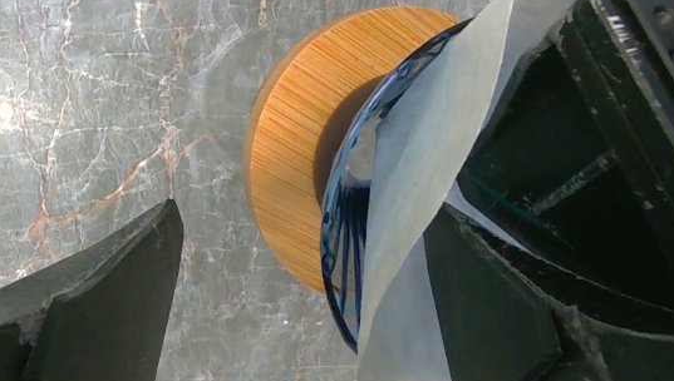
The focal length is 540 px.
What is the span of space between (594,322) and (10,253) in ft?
0.944

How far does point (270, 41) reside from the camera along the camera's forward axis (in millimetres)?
296

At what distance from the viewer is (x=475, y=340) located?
0.357 ft

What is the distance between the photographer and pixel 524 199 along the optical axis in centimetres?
13.6

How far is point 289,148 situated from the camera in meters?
0.172

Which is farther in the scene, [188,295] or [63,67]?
[188,295]

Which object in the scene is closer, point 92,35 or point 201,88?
point 92,35

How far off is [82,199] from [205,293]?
0.091 meters

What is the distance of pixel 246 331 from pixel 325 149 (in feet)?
0.658

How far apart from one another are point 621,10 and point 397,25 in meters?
0.094

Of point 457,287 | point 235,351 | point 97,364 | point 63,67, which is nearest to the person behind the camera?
point 97,364

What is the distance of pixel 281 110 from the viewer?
0.548 feet

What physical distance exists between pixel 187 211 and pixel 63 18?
0.394 ft

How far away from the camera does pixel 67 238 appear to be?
0.930ft

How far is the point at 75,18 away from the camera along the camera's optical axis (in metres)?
0.254

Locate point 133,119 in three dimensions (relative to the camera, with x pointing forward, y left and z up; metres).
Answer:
(0.279, 0.108, 0.038)

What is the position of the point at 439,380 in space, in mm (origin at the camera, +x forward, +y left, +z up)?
(147, -27, -49)

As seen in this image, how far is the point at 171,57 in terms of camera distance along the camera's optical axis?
27.7 cm

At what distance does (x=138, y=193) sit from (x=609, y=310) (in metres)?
0.259

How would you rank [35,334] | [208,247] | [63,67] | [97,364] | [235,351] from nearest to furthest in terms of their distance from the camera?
[35,334] → [97,364] → [63,67] → [208,247] → [235,351]

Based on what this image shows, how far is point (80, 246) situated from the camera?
28.7 cm

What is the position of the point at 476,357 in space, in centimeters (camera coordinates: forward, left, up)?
(10.8, -2.7, -3.2)

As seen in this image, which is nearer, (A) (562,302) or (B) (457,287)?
(A) (562,302)
